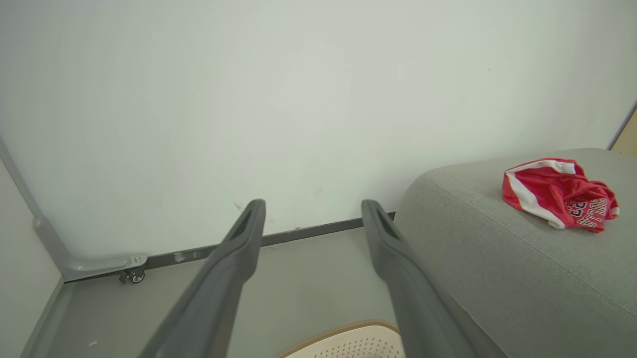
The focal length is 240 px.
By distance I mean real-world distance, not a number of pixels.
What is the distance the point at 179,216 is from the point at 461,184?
0.790 metres

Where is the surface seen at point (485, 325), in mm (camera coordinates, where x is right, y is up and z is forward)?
(365, -297, 514)

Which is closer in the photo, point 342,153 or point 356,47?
point 356,47

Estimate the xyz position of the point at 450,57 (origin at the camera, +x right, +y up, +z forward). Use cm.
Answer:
(41.0, 41.9, 73.8)

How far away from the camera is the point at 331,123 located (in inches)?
28.61

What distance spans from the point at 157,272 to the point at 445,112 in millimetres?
1092

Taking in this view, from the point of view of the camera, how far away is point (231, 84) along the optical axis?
59.5cm

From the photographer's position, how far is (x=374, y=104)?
740 millimetres

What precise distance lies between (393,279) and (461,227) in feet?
1.909

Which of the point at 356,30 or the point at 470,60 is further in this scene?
the point at 470,60

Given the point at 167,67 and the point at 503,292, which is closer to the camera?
the point at 503,292

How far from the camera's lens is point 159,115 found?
57.5 cm

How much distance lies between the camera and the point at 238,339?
1.905ft

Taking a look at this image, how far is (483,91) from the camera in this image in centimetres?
84.7

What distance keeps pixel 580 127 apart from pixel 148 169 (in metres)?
1.902

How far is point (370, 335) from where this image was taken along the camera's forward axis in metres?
0.496

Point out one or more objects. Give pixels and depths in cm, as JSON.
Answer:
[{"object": "seat", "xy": [497, 278], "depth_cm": 48.2}, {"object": "lettered garment", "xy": [560, 194], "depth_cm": 45.8}]

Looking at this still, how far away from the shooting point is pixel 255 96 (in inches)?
24.68
